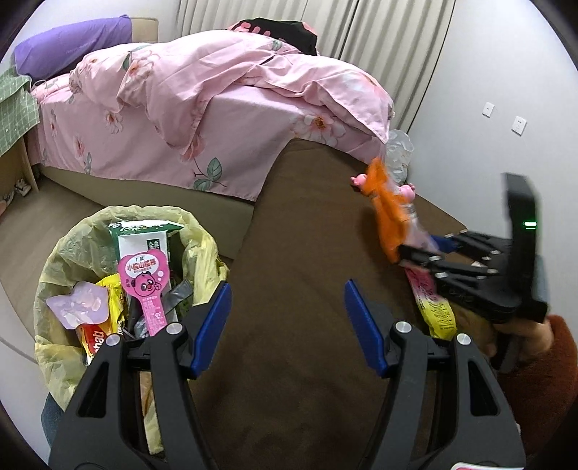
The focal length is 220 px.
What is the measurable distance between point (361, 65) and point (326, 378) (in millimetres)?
2246

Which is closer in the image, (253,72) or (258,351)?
(258,351)

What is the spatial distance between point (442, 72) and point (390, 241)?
2.127 metres

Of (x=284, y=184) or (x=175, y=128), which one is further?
(x=175, y=128)

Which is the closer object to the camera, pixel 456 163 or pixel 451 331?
pixel 451 331

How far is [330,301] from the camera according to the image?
194mm

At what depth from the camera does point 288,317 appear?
17.0cm

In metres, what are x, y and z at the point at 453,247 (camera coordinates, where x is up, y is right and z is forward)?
(-0.017, 0.182, 0.192)

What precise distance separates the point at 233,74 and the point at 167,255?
431 mm

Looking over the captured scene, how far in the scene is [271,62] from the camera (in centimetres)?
41.8

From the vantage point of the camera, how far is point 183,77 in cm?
34.3

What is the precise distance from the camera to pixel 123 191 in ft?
2.094

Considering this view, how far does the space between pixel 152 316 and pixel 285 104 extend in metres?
0.436

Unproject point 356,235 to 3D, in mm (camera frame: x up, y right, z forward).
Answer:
(-4, 88, 271)

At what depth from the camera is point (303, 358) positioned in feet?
0.491

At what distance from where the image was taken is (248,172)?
19.97 inches

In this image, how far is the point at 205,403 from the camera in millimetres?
106

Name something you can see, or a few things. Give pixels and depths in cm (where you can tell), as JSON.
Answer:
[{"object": "yellow liner", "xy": [61, 253]}, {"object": "orange sleeve", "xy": [547, 385]}, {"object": "pink floral cover", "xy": [216, 98], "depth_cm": 40.1}, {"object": "orange bag", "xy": [386, 213], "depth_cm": 23.7}]
